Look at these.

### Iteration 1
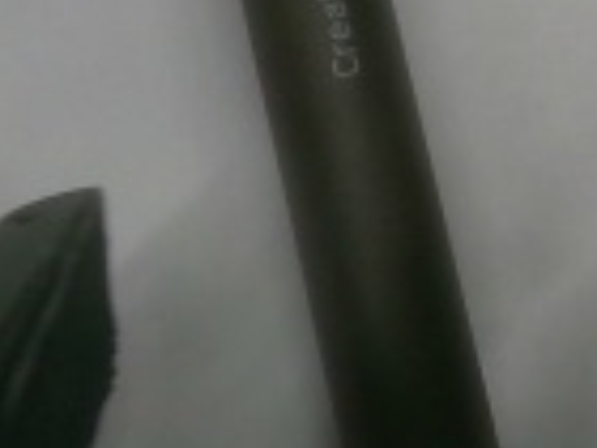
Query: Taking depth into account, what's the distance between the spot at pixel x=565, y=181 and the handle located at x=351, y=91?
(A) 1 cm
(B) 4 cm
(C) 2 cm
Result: (B)
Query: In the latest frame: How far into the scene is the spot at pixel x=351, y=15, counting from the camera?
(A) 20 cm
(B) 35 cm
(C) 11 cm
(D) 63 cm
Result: (C)
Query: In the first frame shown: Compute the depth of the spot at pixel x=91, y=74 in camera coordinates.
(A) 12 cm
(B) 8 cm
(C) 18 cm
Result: (A)

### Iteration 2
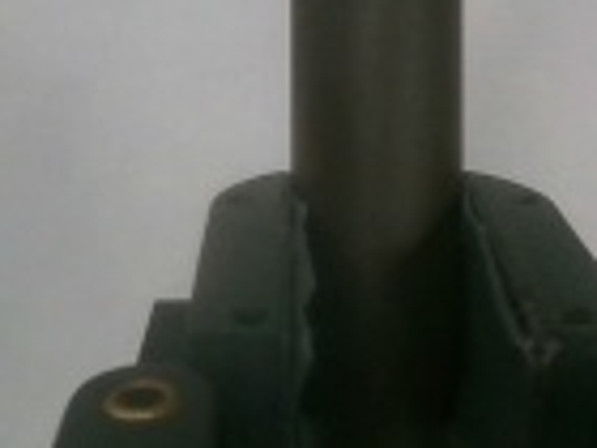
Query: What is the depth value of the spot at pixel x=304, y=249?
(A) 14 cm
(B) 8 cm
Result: (B)
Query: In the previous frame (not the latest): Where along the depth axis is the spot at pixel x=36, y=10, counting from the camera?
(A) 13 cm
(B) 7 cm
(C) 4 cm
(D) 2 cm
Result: (A)
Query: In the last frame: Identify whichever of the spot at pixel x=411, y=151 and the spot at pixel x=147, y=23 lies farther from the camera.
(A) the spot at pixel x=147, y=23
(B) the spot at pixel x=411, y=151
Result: (A)

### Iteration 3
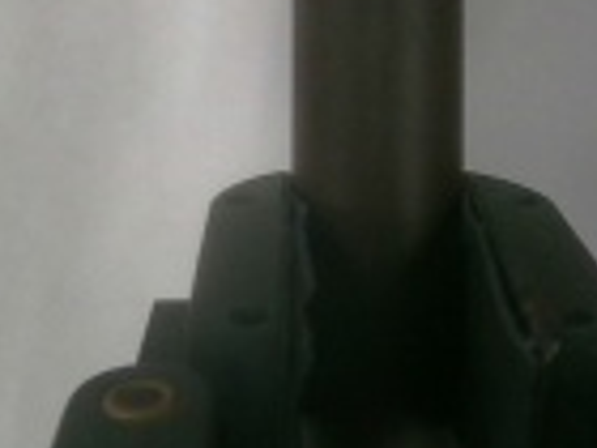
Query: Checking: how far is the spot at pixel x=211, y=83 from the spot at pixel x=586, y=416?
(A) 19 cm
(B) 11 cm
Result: (B)

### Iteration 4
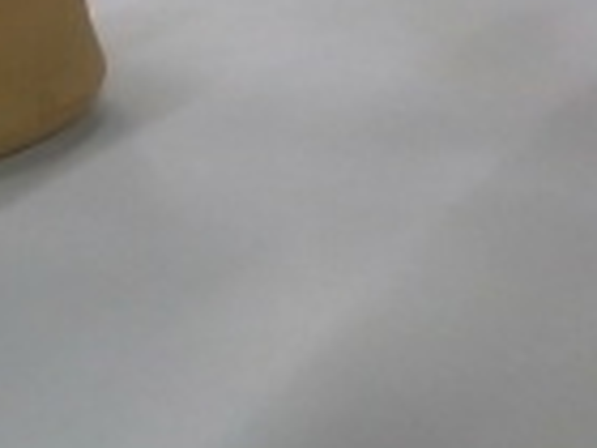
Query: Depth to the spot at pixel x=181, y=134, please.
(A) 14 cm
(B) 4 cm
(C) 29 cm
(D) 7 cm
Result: (C)
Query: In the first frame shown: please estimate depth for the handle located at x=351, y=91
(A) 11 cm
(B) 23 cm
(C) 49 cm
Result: (A)

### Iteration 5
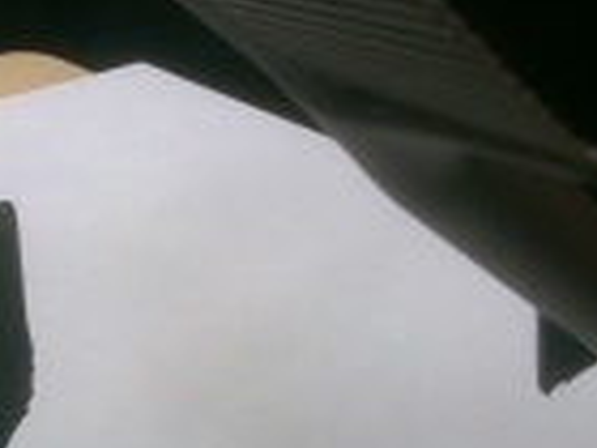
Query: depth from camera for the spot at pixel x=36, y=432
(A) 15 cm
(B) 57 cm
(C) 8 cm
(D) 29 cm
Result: (D)

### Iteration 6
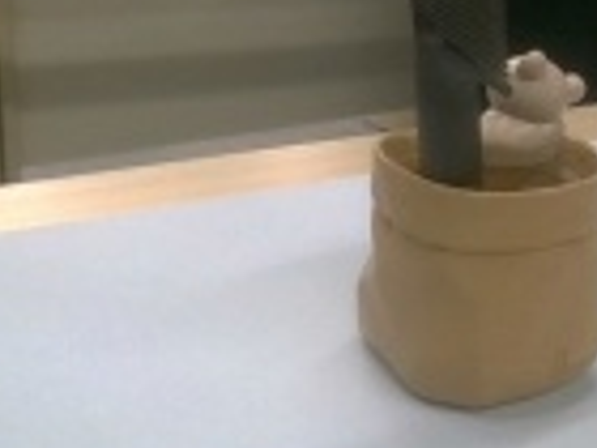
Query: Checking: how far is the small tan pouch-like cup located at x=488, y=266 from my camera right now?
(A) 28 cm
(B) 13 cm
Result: (A)
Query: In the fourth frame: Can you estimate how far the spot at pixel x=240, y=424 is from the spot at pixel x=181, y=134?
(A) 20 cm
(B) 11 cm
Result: (B)
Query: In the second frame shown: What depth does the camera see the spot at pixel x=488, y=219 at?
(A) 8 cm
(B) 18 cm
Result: (A)
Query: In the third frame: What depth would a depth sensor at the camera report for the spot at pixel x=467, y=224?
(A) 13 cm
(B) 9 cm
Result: (B)
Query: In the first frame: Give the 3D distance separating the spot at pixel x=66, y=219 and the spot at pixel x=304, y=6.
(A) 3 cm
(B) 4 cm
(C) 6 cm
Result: (B)
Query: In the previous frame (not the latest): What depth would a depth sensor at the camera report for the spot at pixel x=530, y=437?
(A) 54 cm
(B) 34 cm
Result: (B)
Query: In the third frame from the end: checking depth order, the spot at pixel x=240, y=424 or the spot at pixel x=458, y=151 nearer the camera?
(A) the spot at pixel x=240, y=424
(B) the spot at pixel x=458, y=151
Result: (A)
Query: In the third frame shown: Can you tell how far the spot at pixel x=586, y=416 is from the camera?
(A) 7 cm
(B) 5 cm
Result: (A)
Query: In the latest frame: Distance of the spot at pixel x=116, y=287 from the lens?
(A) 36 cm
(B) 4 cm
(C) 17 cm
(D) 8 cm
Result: (A)
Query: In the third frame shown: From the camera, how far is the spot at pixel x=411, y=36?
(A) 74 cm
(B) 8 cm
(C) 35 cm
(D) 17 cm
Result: (B)
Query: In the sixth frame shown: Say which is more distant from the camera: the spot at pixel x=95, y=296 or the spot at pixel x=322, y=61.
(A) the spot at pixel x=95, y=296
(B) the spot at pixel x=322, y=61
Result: (B)
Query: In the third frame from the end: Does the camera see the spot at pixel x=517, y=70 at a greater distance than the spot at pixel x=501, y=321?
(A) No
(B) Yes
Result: (B)
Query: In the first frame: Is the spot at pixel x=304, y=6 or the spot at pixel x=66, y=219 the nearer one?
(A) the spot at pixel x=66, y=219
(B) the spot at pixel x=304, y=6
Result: (A)
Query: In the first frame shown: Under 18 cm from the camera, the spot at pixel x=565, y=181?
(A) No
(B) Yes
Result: (B)
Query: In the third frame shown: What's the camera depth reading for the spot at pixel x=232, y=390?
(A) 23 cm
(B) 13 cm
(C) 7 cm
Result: (C)
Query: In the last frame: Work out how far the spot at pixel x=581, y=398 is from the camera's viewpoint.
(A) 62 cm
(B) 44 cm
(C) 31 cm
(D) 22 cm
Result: (C)
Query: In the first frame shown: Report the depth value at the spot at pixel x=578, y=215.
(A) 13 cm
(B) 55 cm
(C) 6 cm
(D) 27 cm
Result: (A)
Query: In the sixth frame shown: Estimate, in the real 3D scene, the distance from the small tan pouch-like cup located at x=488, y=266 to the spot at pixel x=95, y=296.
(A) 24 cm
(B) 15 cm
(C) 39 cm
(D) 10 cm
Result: (B)
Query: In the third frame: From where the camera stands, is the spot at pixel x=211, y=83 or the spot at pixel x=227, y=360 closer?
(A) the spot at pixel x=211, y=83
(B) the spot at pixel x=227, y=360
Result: (B)
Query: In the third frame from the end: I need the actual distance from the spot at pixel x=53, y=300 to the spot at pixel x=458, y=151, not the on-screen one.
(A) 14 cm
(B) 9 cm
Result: (A)
